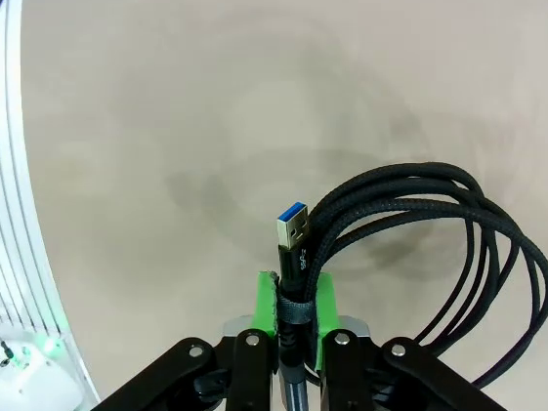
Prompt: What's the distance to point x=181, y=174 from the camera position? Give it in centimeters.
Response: 20.7

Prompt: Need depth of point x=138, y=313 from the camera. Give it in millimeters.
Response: 247

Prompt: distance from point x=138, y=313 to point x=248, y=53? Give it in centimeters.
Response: 19.9

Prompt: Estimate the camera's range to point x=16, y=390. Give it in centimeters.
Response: 38.8

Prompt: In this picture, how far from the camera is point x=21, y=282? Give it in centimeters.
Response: 43.5

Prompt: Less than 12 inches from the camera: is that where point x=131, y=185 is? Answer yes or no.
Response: Yes.

